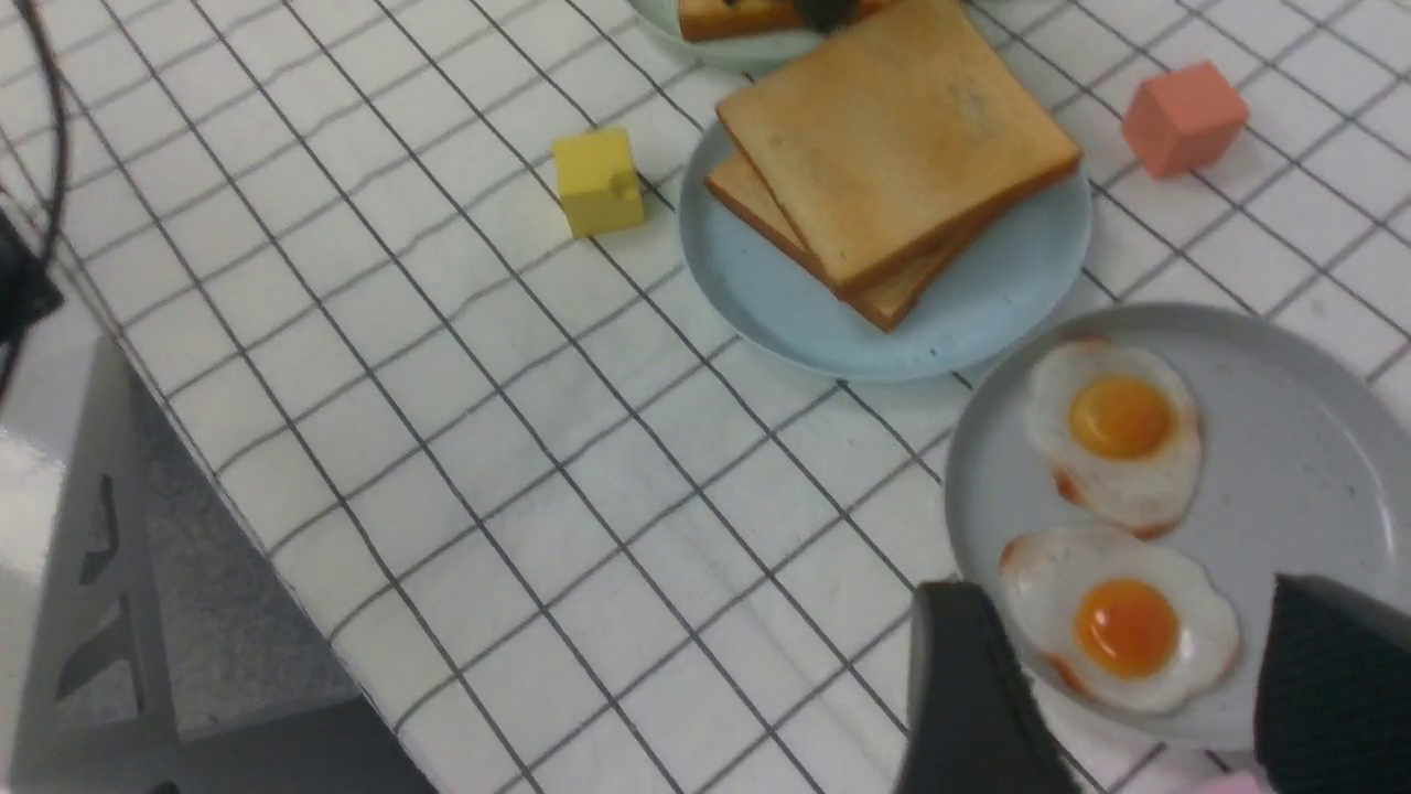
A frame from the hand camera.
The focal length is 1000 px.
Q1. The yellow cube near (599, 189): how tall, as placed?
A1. It's 3 centimeters tall.

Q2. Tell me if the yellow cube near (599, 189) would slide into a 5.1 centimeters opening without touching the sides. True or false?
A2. True

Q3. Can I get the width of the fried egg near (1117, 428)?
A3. 7 centimeters wide.

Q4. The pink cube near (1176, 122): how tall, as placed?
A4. I'd say 3 centimeters.

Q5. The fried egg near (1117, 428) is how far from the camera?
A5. The fried egg near (1117, 428) sits about 41 centimeters away.

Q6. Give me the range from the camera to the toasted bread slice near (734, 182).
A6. Its depth is about 47 centimeters.

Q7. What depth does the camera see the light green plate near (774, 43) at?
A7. 52 centimeters from the camera.

